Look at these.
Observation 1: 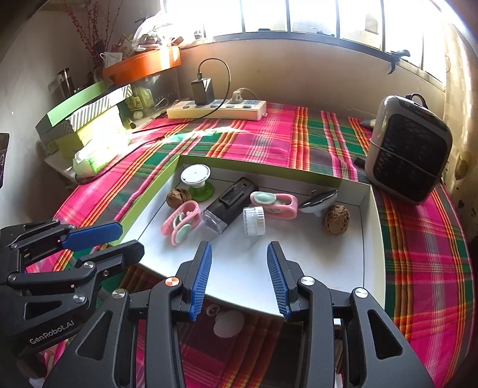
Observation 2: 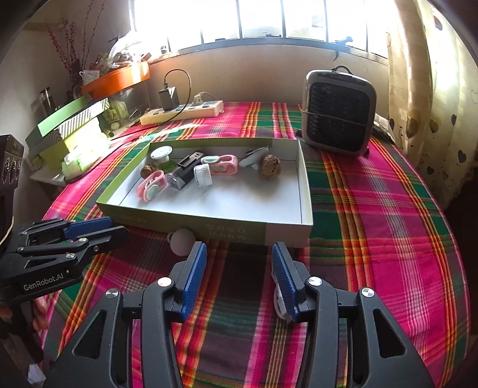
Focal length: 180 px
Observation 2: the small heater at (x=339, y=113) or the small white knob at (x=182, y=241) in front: the small white knob
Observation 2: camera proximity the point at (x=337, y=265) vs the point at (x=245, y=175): the point at (x=337, y=265)
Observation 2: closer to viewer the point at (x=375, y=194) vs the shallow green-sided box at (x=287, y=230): the shallow green-sided box at (x=287, y=230)
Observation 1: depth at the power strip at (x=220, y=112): 15.2 inches
